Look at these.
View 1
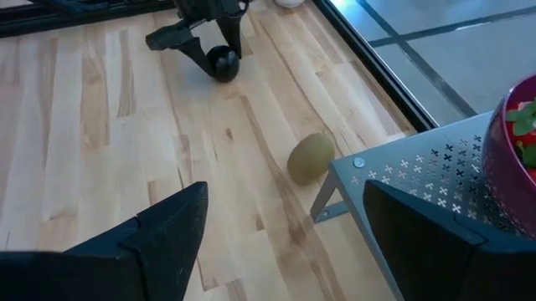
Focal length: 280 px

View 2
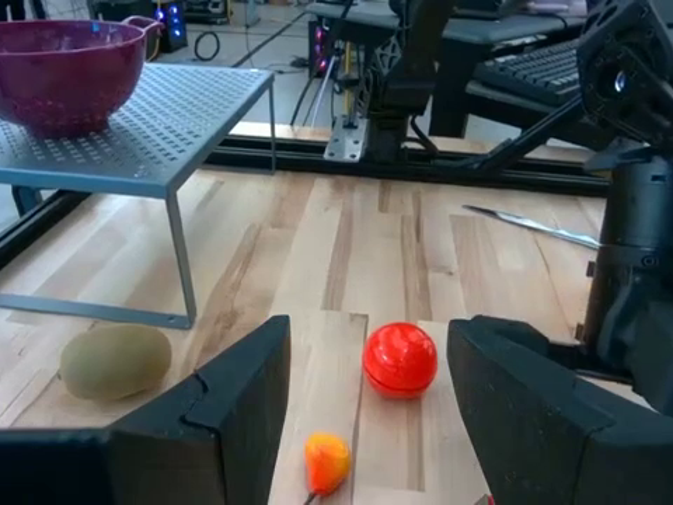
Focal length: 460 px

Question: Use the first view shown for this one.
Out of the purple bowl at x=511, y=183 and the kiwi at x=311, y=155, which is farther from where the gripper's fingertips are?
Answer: The kiwi.

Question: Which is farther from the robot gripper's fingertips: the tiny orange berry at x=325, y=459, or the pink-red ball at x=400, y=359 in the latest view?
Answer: The pink-red ball.

